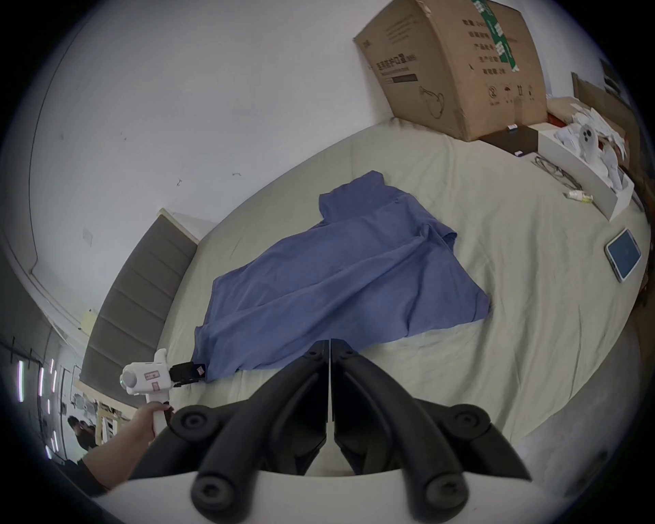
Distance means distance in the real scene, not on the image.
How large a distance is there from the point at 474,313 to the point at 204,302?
2.409ft

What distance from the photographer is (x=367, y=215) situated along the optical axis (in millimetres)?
391

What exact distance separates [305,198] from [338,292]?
41.9cm

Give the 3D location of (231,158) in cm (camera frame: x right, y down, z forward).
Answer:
(-53.1, -57.7, 88.9)

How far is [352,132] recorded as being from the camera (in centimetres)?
88.0

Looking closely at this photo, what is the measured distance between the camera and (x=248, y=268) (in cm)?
51.6

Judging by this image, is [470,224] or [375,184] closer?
[470,224]

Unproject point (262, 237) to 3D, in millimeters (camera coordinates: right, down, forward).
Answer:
(-214, -80, 609)

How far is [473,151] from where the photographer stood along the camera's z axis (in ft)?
1.195

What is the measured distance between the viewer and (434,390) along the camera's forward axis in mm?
171

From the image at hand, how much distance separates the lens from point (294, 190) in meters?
0.720

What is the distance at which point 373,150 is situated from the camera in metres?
0.613

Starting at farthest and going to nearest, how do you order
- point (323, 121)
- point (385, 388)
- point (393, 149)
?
point (323, 121) → point (393, 149) → point (385, 388)

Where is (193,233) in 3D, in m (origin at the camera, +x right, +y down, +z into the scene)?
(-0.970, -0.208, 1.185)

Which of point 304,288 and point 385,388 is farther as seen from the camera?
point 304,288

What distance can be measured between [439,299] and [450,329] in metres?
0.046

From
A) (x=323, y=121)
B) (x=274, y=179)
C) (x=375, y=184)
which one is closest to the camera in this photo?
(x=375, y=184)

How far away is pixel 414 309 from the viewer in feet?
0.799

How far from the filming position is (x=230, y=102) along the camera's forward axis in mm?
671

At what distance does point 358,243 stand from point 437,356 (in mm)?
242

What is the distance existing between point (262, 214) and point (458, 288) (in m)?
0.725

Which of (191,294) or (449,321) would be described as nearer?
(449,321)

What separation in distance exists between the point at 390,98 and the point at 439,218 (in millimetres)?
843
